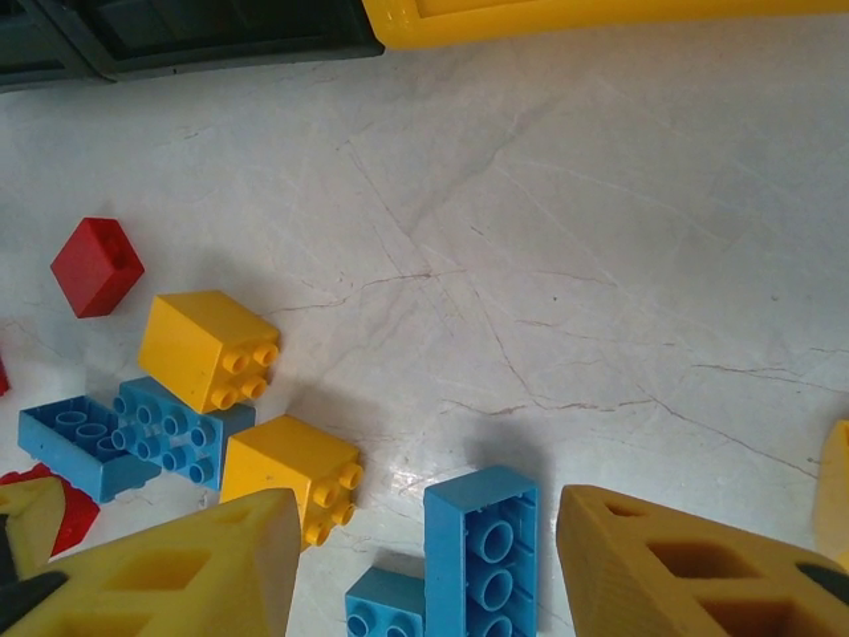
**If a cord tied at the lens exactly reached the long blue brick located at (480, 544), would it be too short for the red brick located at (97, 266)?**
Yes

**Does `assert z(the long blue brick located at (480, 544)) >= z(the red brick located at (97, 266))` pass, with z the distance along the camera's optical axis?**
No

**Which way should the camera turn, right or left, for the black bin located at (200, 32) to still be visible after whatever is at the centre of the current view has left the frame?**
Left

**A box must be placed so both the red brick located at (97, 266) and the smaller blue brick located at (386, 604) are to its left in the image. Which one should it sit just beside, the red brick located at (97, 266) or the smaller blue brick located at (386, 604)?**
The smaller blue brick

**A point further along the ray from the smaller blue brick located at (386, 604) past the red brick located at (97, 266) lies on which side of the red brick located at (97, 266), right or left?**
Left

